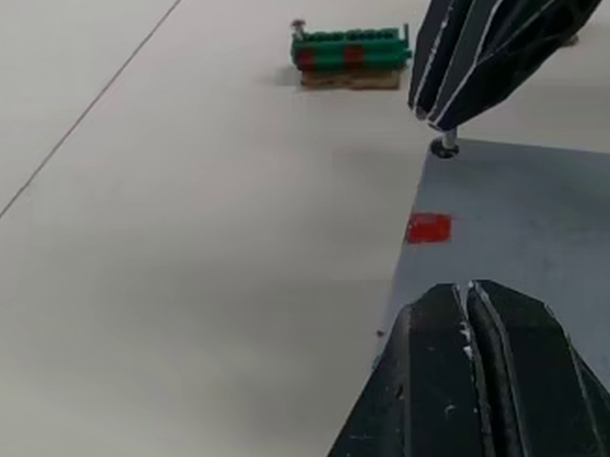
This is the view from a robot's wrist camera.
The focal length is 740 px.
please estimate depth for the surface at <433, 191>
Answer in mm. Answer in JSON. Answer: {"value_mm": 164}
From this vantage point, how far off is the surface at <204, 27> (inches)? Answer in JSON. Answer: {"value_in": 13.4}
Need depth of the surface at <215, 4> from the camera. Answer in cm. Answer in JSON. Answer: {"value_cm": 35.0}
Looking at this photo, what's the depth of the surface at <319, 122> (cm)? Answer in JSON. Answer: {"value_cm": 28.9}
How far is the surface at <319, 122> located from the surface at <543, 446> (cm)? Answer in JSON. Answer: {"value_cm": 23.6}
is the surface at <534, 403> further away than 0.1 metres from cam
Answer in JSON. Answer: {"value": false}
